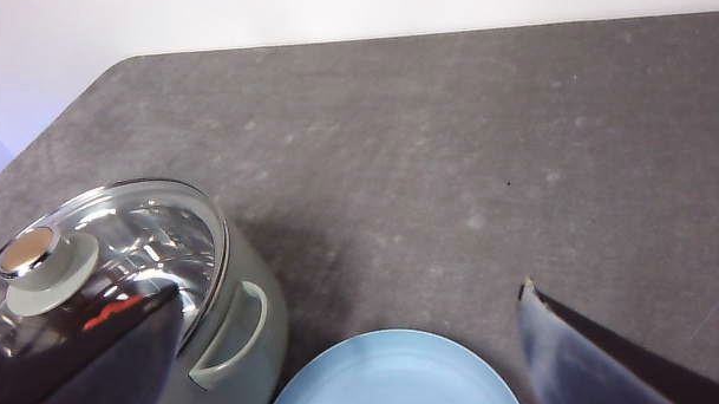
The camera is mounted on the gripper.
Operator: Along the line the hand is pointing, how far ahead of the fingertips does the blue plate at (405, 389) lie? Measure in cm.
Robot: 21.3cm
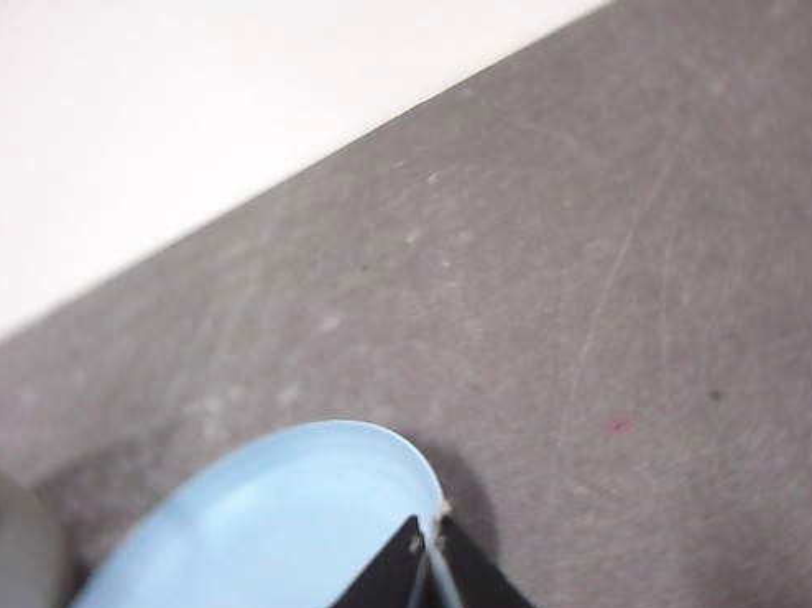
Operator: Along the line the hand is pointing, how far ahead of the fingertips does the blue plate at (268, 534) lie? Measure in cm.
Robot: 18.2cm
